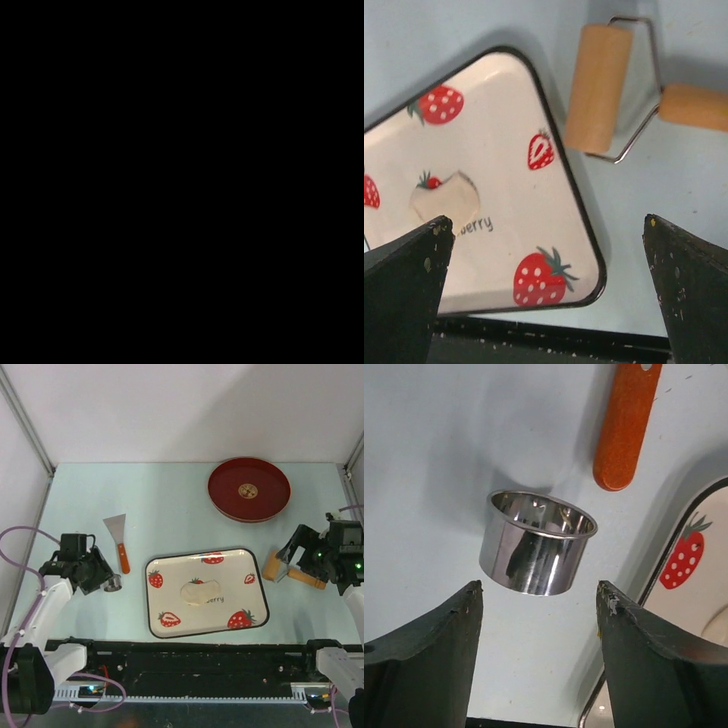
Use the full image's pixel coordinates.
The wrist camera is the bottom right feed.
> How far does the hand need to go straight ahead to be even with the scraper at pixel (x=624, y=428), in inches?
~3.4in
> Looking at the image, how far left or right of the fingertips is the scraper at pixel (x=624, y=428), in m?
0.048m right
